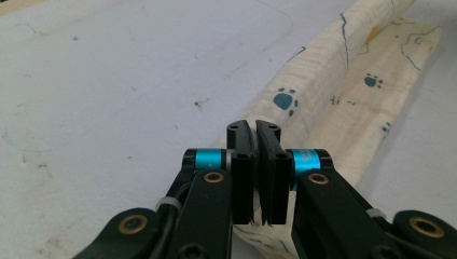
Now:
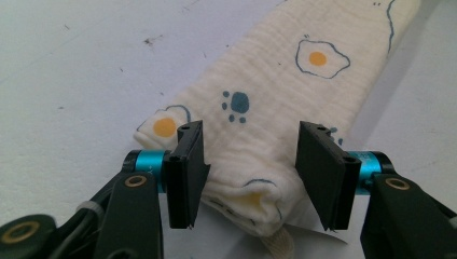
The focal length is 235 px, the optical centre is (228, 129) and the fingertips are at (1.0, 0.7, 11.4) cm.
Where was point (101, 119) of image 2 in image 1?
[161, 169]
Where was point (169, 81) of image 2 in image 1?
[214, 138]
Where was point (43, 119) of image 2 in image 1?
[116, 166]
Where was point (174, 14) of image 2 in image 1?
[217, 80]
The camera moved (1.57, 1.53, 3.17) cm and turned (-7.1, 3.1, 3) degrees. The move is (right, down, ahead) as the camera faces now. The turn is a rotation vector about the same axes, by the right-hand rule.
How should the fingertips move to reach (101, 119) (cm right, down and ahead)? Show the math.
Same point in image 1: (161, 169)
Lens distortion: small
Corrected for the turn = (161, 169) rotated by (7.1, -3.1, -3) degrees = (150, 144)
Disparity in x = 150 - 101 = 49 px
Pixels from centre = 150 - 228 = -78 px
Depth = (focal length * move right - pixels from centre * move ahead) / disparity = (235 * 1.57 - (-78) * 3.17) / 49 = (368.95 - (-247.26)) / 49 = 616.21 / 49 = 12.6 cm
Right of the camera = (x - centre x) * depth / focal length = (101 - 228) * 12.6 / 235 = -6.8 cm
Down from the camera = (y - centre y) * depth / focal length = (119 - 129) * 12.6 / 235 = -0.5 cm
From the fingertips = (right, down, depth) - fingertips = (-6.8, -0.5, 12.6) - (1.0, 0.7, 11.4) = (-7.8, -1.2, 1.2) cm
Would the fingertips close on that exact spot? no
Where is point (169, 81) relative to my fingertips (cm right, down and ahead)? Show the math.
Same point in image 1: (214, 138)
Lens distortion: small
Corrected for the turn = (214, 138) rotated by (7.1, -3.1, -3) degrees = (201, 110)
Disparity in x = 201 - 169 = 32 px
Pixels from centre = 201 - 228 = -27 px
Depth = (focal length * move right - pixels from centre * move ahead) / disparity = (235 * 1.57 - (-27) * 3.17) / 32 = (368.95 - (-85.59)) / 32 = 454.54 / 32 = 14.2 cm
Right of the camera = (x - centre x) * depth / focal length = (169 - 228) * 14.2 / 235 = -3.6 cm
Down from the camera = (y - centre y) * depth / focal length = (81 - 129) * 14.2 / 235 = -2.9 cm
From the fingertips = (right, down, depth) - fingertips = (-3.6, -2.9, 14.2) - (1.0, 0.7, 11.4) = (-4.6, -3.6, 2.8) cm
Would the fingertips close on that exact spot? no
